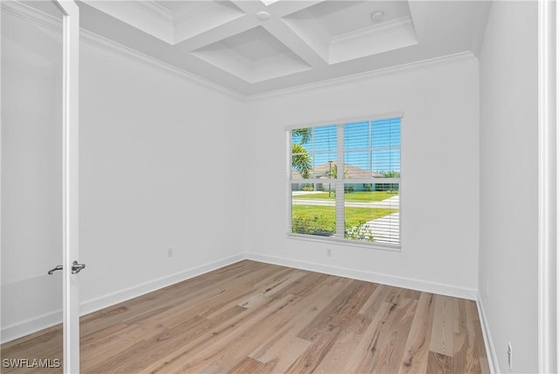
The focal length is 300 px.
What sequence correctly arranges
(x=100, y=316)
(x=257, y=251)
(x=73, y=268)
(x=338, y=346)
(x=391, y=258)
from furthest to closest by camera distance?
(x=257, y=251), (x=391, y=258), (x=100, y=316), (x=338, y=346), (x=73, y=268)

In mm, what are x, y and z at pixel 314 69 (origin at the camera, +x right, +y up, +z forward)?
(442, 1500, 3789)

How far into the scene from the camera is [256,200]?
16.1 feet

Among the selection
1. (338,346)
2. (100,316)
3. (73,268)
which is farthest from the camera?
(100,316)

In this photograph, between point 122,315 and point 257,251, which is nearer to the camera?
point 122,315

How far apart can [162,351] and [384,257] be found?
2744mm

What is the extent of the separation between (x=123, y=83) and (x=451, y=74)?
12.0 ft

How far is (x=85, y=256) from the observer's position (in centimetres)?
290

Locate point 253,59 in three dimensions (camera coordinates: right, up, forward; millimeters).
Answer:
(-371, 1776, 4117)

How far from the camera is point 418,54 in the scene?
331 centimetres

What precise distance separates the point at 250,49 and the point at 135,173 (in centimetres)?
211

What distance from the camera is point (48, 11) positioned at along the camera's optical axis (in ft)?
4.90

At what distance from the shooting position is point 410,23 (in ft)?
10.0

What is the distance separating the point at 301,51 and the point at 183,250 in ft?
9.38

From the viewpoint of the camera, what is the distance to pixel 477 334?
2506mm

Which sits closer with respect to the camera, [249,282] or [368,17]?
[368,17]

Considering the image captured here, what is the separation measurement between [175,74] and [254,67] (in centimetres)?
111

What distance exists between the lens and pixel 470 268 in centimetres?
329

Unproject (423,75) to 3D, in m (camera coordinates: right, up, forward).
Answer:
(1.71, 1.33, 3.54)

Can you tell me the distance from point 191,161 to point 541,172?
3.69 metres

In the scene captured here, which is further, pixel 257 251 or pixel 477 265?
pixel 257 251

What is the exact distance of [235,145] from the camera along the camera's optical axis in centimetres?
476

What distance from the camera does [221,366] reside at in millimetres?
2094
